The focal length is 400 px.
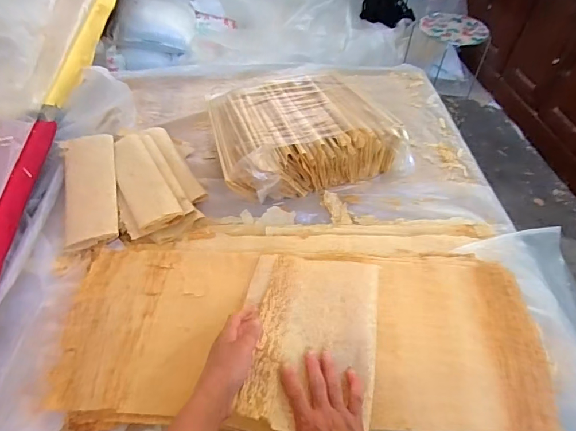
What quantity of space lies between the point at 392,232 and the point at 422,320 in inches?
7.51

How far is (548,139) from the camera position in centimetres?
162.4

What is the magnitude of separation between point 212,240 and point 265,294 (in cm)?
17.9

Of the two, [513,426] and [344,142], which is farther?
[344,142]

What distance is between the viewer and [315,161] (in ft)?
2.596

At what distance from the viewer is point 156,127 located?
0.945 meters

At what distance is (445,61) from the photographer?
2038 millimetres

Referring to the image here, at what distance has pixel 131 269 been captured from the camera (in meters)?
0.658

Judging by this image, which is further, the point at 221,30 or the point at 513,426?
the point at 221,30

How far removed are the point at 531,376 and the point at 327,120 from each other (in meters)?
0.575

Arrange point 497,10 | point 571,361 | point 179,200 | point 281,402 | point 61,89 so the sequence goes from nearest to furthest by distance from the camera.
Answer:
point 281,402 → point 571,361 → point 179,200 → point 61,89 → point 497,10

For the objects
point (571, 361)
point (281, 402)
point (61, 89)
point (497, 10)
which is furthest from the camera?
point (497, 10)

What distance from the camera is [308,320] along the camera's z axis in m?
0.601

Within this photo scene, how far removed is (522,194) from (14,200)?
5.010 ft

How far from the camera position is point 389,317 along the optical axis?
0.622 metres

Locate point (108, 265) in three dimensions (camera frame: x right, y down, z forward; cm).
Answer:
(-29.8, 8.2, 66.2)

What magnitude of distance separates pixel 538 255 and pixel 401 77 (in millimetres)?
647

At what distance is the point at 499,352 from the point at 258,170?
0.475 m

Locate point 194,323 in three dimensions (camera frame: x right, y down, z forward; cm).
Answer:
(-14.3, 16.6, 61.3)

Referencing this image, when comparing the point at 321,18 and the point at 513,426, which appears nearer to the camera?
the point at 513,426

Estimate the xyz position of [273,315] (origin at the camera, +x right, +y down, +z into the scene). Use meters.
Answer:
(-0.022, 0.151, 0.603)

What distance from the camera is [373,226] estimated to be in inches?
30.50

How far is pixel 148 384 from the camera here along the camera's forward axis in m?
0.543
